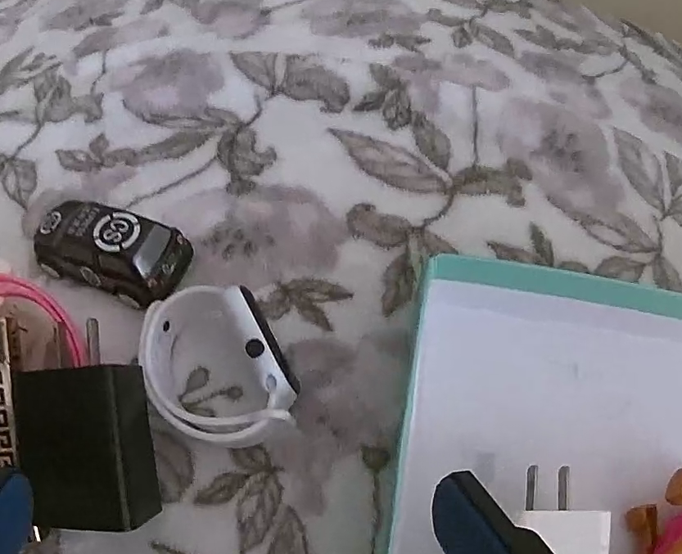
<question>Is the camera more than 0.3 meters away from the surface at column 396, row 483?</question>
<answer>no</answer>
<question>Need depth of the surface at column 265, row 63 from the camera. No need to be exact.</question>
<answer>about 25 centimeters</answer>
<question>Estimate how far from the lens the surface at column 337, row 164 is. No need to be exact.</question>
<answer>about 23 centimeters</answer>
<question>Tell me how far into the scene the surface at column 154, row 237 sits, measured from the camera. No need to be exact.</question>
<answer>about 18 centimeters</answer>
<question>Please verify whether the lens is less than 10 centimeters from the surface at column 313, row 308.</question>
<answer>no</answer>
